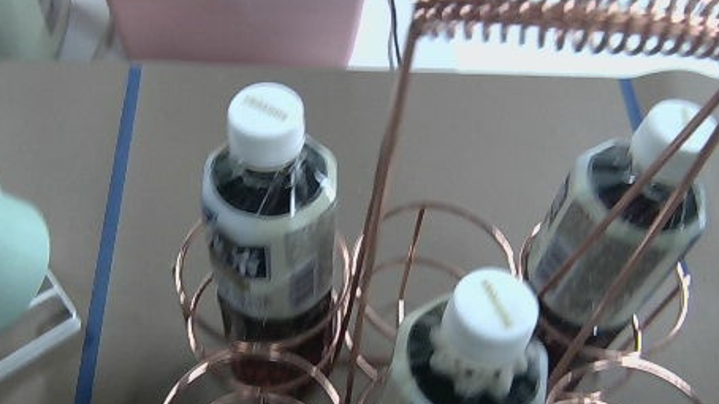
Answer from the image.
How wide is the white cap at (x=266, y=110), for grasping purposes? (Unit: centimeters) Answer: ~3 cm
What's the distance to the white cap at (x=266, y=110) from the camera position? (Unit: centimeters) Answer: ~29 cm
